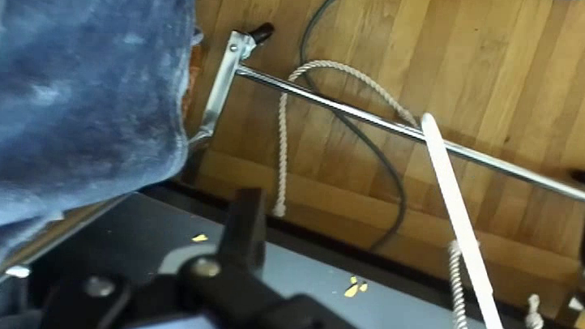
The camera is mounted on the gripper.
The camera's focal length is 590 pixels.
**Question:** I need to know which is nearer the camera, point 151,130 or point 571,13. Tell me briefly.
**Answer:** Point 151,130 is nearer the lens.

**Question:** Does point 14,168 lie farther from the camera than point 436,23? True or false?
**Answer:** false

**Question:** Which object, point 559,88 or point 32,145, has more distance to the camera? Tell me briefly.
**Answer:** Point 559,88.

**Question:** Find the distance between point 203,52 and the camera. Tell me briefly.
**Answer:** I'd say 107.7 centimetres.

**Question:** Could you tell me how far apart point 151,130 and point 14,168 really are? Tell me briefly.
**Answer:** roughly 15.2 centimetres

